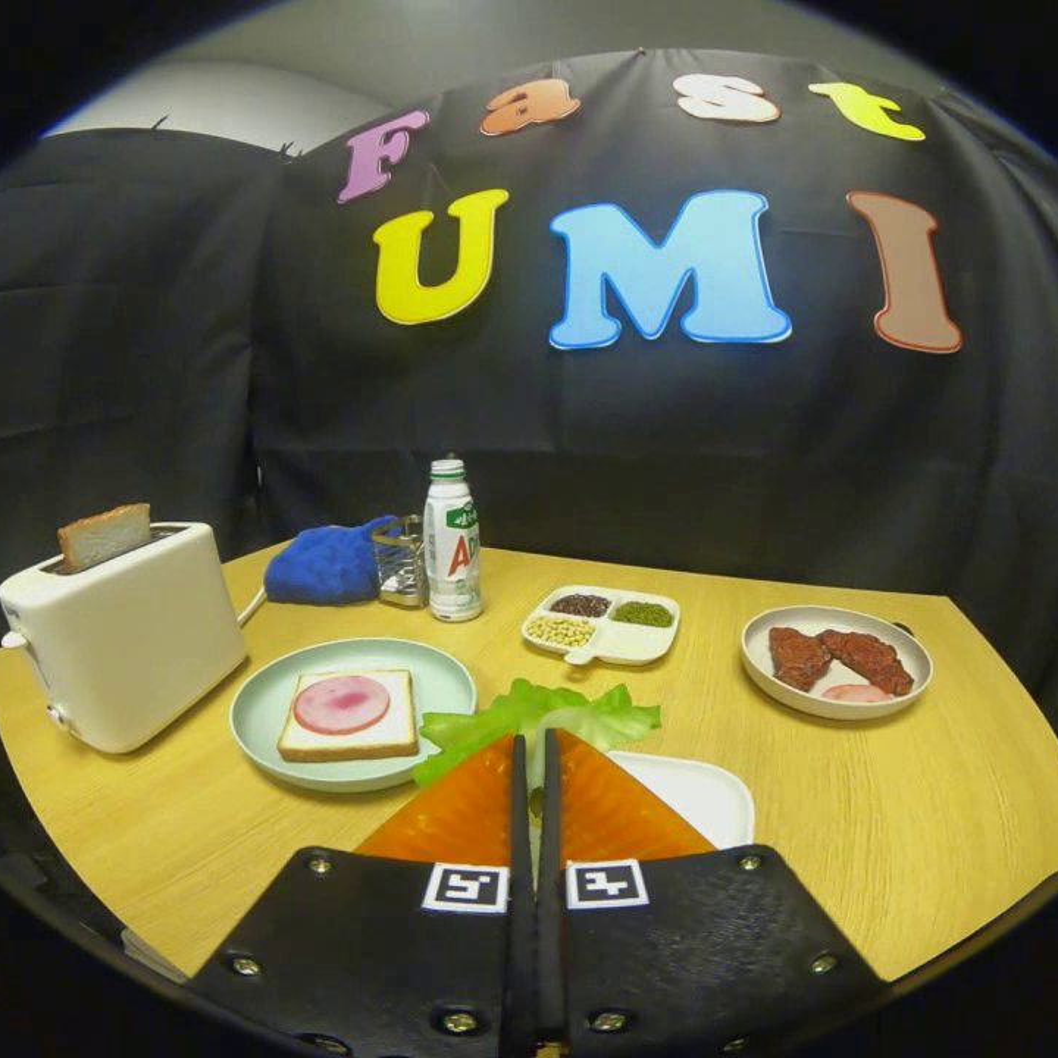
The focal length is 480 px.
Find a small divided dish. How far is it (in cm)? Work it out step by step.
Position in the image: (603, 623)
Opposite edges: (526, 619), (675, 635)
Size in pixels = √((675 - 526)² + (635 - 619)²) = 150 px
True size ≈ 16.5 cm
Distance from the camera = focal length × true size / size in pixels = 480 × 16.5 / 150 = 52.8 cm
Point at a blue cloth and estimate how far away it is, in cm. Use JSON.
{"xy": [326, 565], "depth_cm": 60.4}
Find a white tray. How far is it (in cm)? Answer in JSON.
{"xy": [709, 792], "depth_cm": 26.5}
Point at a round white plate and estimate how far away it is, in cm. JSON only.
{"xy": [835, 663], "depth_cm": 39.7}
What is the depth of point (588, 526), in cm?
74.1
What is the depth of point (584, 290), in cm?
62.4
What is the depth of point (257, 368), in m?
0.99
